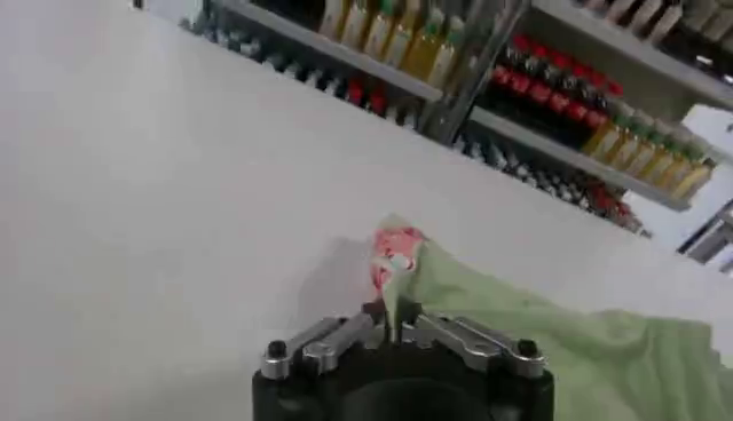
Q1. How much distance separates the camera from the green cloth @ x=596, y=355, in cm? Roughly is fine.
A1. About 30 cm.

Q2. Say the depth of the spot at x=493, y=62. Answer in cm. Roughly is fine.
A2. 107 cm, roughly.

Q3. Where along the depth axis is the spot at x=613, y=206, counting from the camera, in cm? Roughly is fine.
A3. 142 cm, roughly.

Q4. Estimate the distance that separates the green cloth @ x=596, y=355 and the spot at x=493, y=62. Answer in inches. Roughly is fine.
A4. I get 38 in.

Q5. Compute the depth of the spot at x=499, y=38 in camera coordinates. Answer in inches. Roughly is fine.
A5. It's 41 in away.

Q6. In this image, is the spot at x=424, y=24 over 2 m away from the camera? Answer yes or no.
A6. No.

